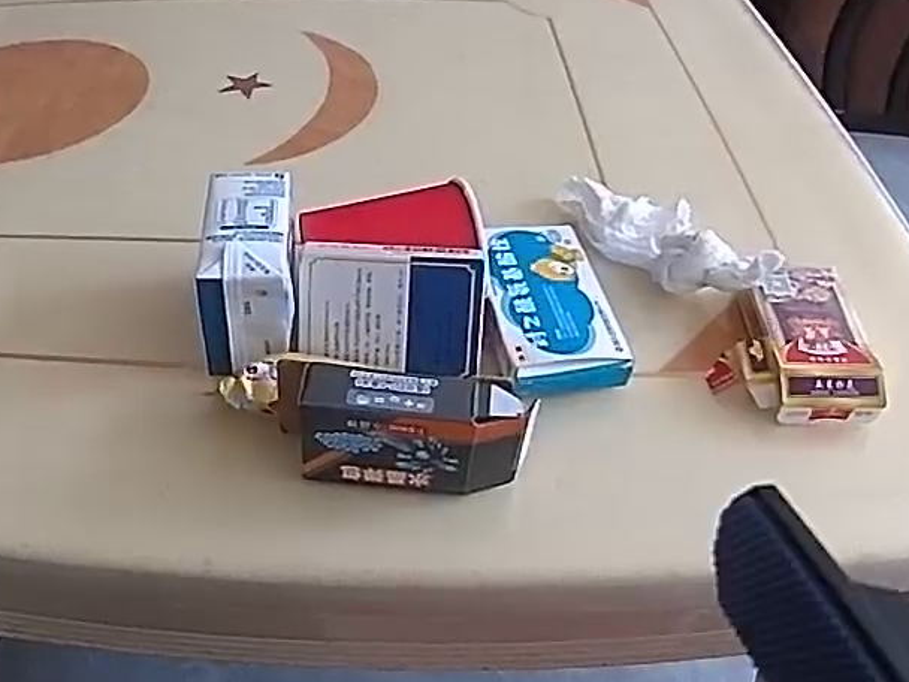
[request] Work out which of the blue-and-white box @ 244,234 and the white tissue @ 643,234 is closer to the camera.
1. the white tissue
2. the blue-and-white box
[reply] 2
[request] Give the true size of the dark box @ 368,429 along its longest axis.
1. 43mm
2. 94mm
3. 207mm
[reply] 2
[request] Distance between the blue-and-white box @ 244,234 and the dark box @ 368,429 please
1. 16mm
2. 59mm
3. 114mm
4. 31mm
[reply] 3
